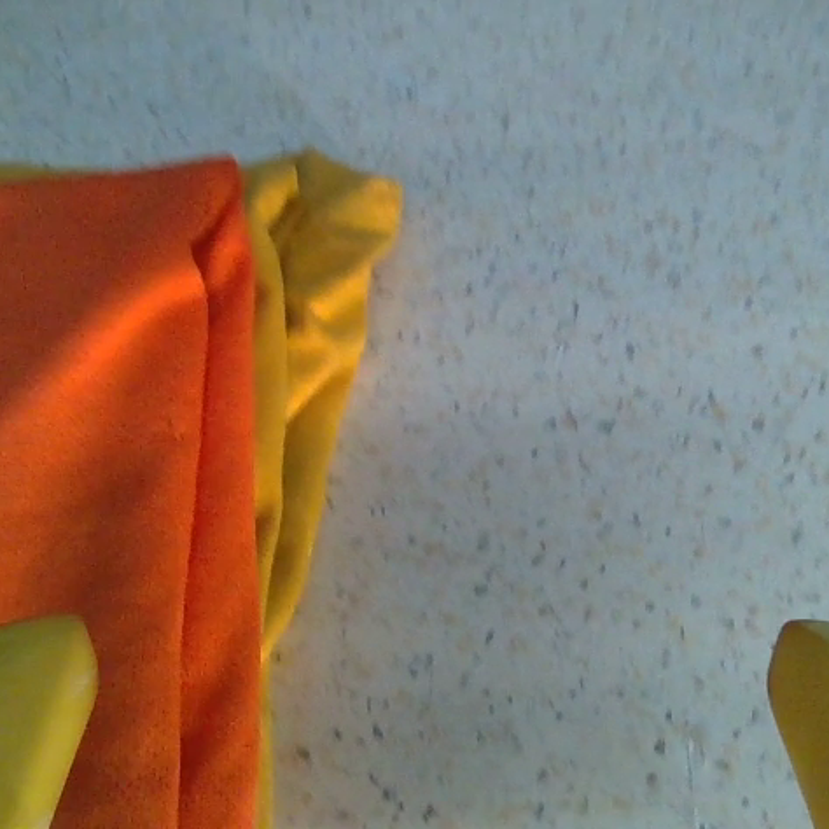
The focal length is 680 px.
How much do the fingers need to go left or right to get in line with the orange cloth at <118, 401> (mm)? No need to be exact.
66 mm to the left
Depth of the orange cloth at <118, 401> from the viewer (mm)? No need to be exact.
Around 144 mm
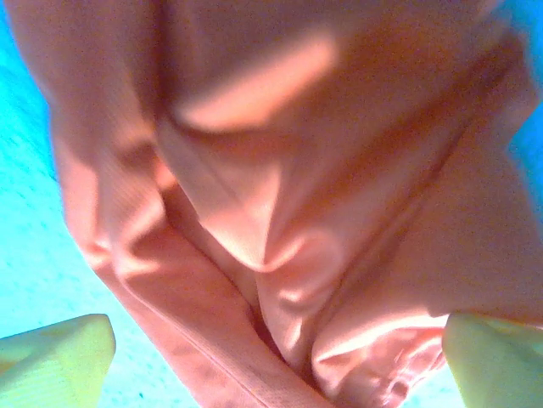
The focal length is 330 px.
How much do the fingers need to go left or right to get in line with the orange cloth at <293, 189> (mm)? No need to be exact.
6 mm to the right
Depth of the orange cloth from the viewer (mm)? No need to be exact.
Around 127 mm
